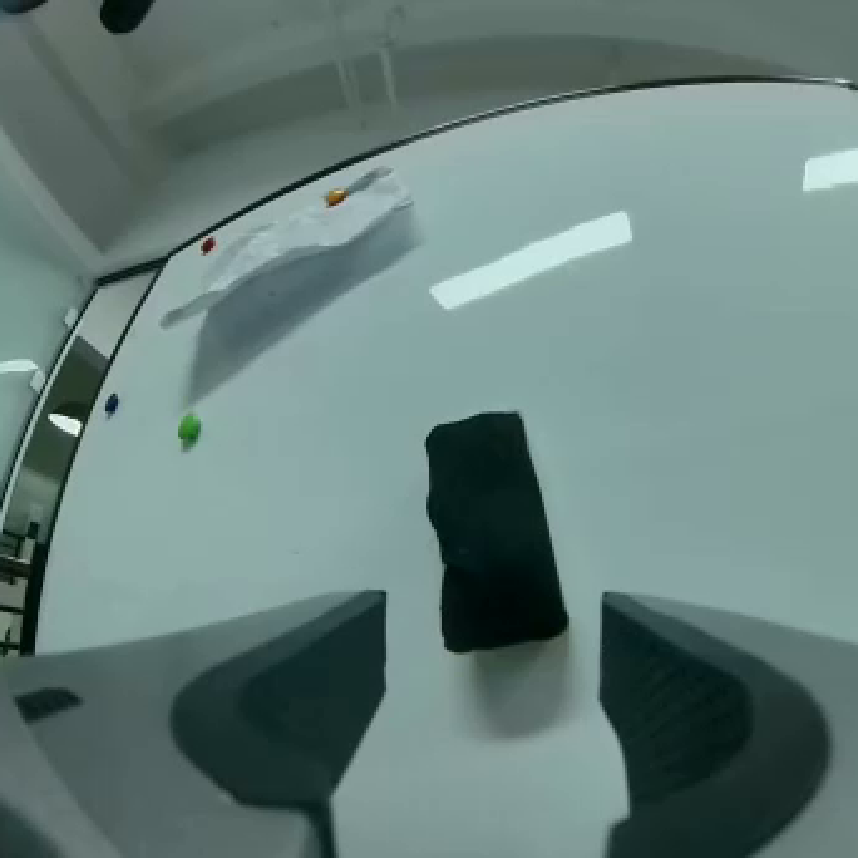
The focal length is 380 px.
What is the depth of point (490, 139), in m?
0.399
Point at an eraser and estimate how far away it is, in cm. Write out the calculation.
Location: (492, 525)
Opposite edges: (463, 420), (509, 646)
Size in pixels = sqrt((509 - 463)^2 + (646 - 420)^2) = 231 px
Real size: about 10.5 cm
Depth = focal length * real size / size in pixels = 380 * 10.5 / 231 = 17.3 cm
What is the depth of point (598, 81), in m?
1.691
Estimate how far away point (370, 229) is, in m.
0.358
